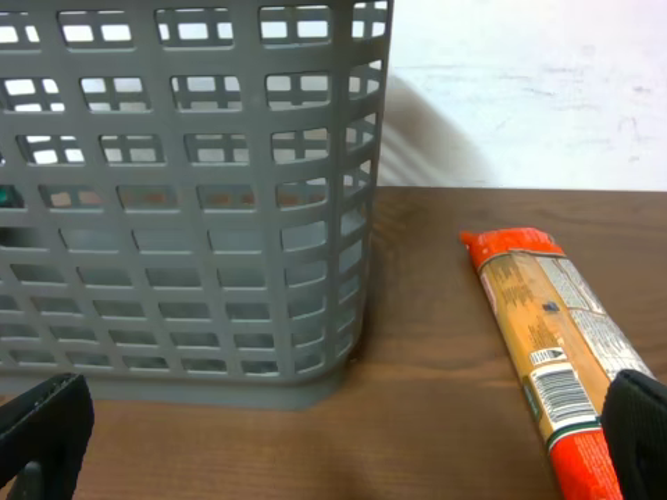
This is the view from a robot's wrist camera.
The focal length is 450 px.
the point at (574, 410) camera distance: 25.4 centimeters
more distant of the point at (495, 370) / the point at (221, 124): the point at (495, 370)
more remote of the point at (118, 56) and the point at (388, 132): the point at (388, 132)
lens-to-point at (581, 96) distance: 53.0 centimeters
